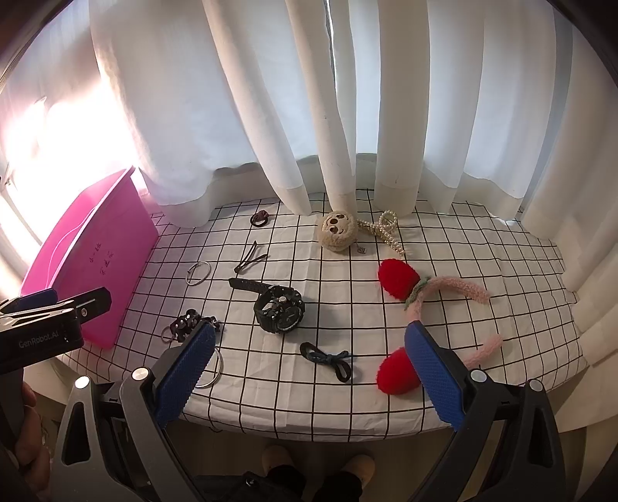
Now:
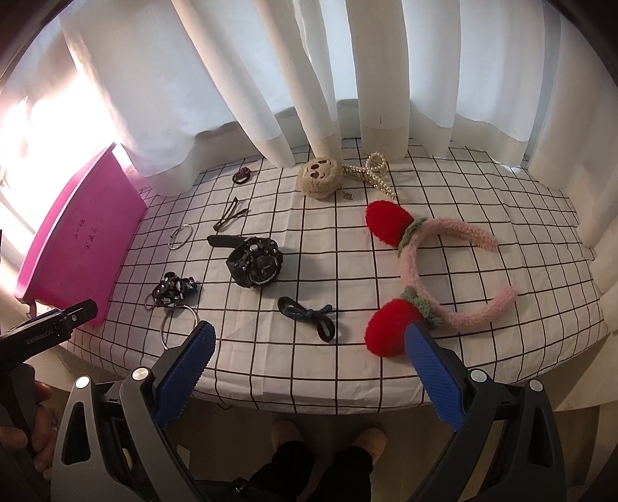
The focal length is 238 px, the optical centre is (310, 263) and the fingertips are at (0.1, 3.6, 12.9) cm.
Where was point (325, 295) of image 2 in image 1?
[341, 342]
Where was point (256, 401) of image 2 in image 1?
[277, 432]
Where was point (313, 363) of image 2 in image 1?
[331, 400]
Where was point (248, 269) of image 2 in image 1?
[277, 318]
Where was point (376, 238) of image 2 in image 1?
[386, 292]
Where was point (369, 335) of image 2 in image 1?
[380, 377]
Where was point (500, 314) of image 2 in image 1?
[487, 358]
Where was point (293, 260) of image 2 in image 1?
[312, 309]
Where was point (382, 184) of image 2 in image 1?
[392, 241]
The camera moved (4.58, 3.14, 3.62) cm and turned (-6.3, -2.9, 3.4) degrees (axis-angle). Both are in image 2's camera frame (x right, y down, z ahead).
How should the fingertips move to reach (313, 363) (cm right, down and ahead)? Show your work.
Match in image 1: (331, 400)
Lens distortion: too large to triangulate
Depth: about 23.9 cm
Right of the camera: about 0.3 cm
Down from the camera: about 10.8 cm
Offset = (right, down, depth) - fingertips = (0.3, 10.8, 23.9) - (0.1, 3.6, 12.9) = (0.2, 7.2, 11.0) cm
Between the fingers? no
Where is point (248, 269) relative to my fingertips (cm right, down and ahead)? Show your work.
Match in image 1: (277, 318)
Lens distortion: small
Without the rotation = (277, 318) rotated by (6.3, 2.9, -3.4) degrees = (292, 292)
Shift in x = 292 - 248 = 44 px
Pixels from centre = 292 - 310 = -18 px
Depth = (focal length * move right - pixels from centre * move ahead) / shift = (238 * 4.58 - (-18) * 3.62) / 44 = (1090.04 - (-65.16)) / 44 = 1155.2 / 44 = 26.3 cm
Right of the camera: about -7.0 cm
Down from the camera: about 0.8 cm
Offset = (right, down, depth) - fingertips = (-7.0, 0.8, 26.3) - (0.1, 3.6, 12.9) = (-7.1, -2.8, 13.4) cm
Between the fingers? no
